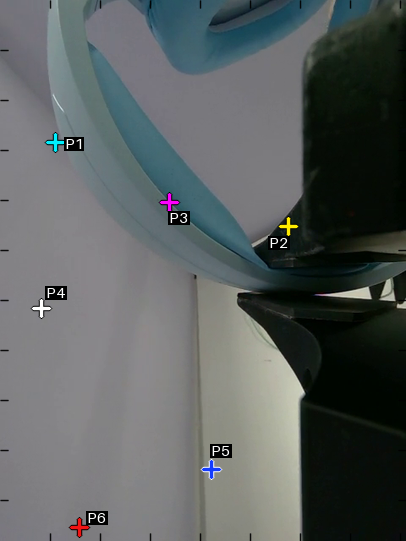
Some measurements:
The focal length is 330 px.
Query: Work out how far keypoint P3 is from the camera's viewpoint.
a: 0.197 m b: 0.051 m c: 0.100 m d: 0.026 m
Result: c
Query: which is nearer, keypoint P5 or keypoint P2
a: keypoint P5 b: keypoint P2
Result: b
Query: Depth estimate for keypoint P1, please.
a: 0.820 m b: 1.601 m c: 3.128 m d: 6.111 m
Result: a
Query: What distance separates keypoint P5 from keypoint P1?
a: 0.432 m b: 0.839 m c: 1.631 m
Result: b
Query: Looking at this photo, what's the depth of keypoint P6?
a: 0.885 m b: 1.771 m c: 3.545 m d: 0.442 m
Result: d
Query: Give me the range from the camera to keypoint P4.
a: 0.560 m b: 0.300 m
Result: a
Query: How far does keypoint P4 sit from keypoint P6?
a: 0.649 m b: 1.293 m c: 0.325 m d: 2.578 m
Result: c
